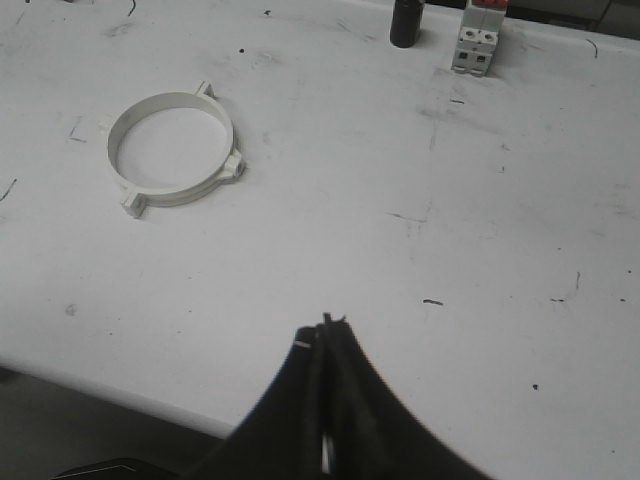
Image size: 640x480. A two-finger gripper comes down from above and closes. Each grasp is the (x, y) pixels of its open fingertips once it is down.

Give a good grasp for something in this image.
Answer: [[99, 175], [130, 163]]

